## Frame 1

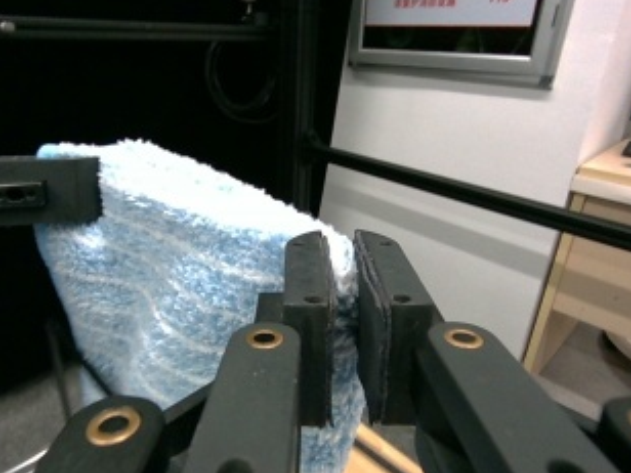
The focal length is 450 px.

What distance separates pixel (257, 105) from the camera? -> Approx. 1349 millimeters.
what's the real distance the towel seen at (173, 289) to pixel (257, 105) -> Approx. 1275 millimeters.
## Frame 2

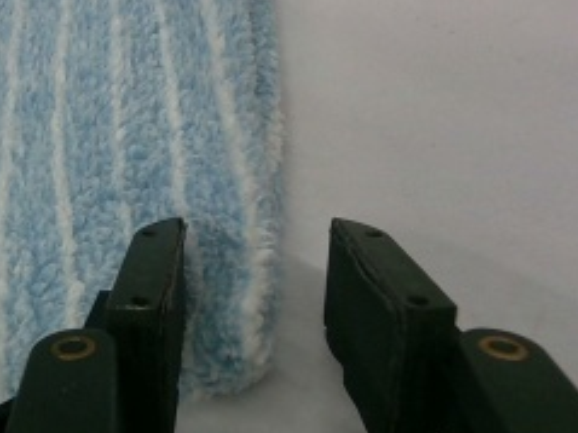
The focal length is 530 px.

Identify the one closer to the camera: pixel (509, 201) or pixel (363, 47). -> Pixel (509, 201).
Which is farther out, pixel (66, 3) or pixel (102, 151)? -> Pixel (66, 3).
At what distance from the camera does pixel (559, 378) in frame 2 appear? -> Approx. 66 millimeters.
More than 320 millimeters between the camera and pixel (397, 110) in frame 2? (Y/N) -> N.
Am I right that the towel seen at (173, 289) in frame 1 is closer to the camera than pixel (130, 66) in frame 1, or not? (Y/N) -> Y.
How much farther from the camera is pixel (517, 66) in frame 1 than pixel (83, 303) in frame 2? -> 1033 millimeters.
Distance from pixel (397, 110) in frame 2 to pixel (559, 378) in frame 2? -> Approx. 91 millimeters.
